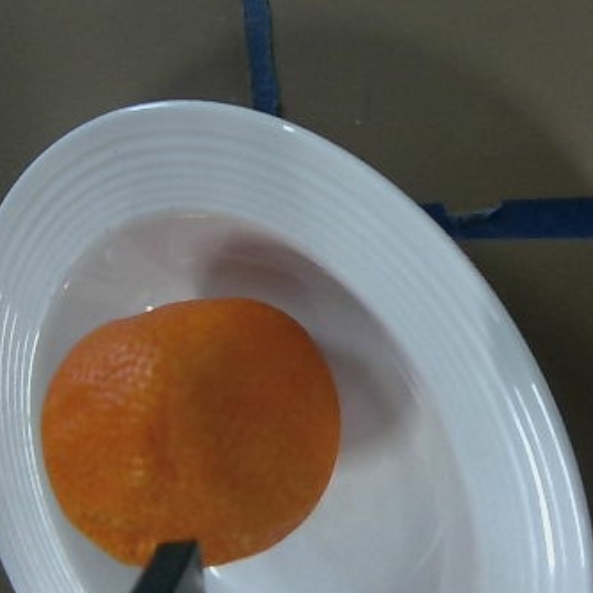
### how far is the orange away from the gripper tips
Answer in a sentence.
It's 0.069 m.

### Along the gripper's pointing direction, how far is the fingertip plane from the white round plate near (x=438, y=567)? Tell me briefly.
0.065 m ahead.

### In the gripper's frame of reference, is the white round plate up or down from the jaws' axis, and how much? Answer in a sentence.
It's 0.033 m down.

